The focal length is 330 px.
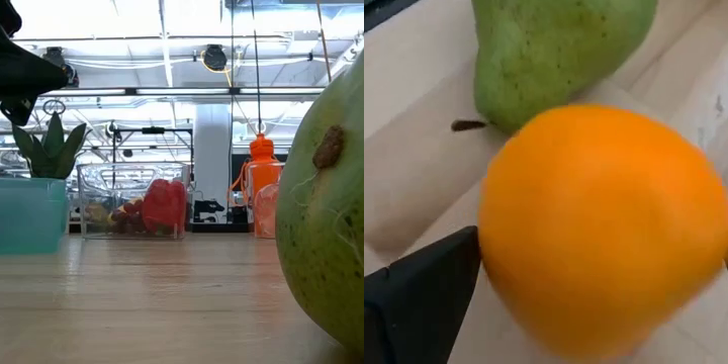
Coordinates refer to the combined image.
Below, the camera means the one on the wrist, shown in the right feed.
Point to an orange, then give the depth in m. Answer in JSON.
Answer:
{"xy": [603, 228], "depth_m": 0.076}

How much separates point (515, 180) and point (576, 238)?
0.023 metres

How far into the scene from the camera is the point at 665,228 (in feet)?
0.250

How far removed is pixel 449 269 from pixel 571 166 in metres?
0.041

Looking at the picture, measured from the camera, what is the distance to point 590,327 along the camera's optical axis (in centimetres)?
7.9

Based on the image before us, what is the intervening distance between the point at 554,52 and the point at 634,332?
0.095 meters

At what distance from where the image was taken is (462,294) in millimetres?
94

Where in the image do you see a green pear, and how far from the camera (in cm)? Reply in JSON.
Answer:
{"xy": [558, 51], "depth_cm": 11.9}

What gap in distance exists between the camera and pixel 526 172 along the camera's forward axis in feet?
0.280

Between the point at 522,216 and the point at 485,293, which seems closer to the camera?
the point at 522,216

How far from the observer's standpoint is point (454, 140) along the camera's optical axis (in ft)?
0.482

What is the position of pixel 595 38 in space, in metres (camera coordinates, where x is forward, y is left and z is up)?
(0.119, -0.018, 0.052)

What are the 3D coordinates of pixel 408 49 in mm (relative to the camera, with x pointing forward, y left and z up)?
(161, 65, 63)

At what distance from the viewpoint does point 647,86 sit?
170 millimetres

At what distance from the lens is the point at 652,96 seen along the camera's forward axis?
16.8cm

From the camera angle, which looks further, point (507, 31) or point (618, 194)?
point (507, 31)

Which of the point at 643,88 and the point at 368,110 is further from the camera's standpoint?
the point at 643,88

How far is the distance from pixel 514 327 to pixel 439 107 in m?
0.099

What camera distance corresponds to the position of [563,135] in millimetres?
85
